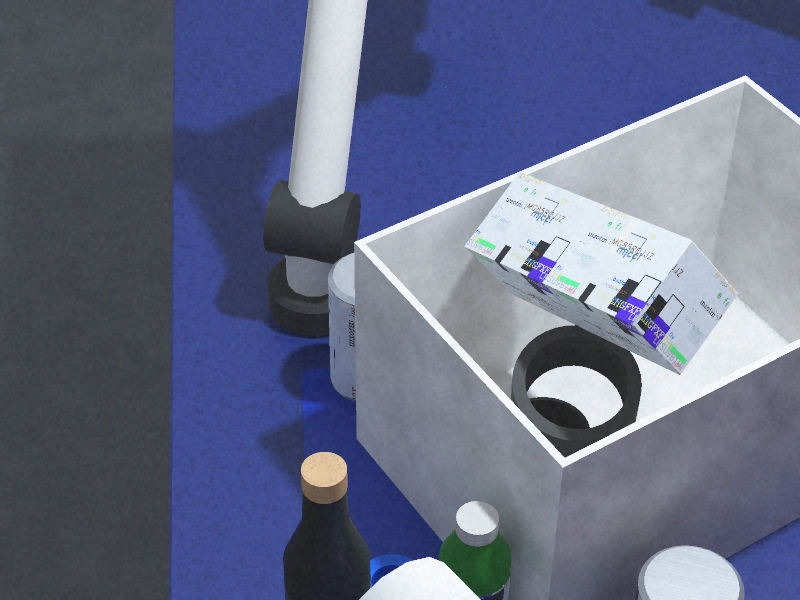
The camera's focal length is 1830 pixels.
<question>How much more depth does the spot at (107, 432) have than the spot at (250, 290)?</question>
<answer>About 0.86 m.</answer>
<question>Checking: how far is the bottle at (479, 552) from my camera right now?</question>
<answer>About 1.28 m.</answer>
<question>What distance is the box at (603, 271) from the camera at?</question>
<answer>About 1.29 m.</answer>
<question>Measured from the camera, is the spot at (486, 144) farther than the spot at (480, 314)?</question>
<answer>Yes.</answer>
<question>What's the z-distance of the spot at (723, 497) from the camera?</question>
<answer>About 1.36 m.</answer>
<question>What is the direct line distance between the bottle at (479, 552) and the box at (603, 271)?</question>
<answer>About 0.22 m.</answer>
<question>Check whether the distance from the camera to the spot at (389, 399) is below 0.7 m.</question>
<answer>No.</answer>
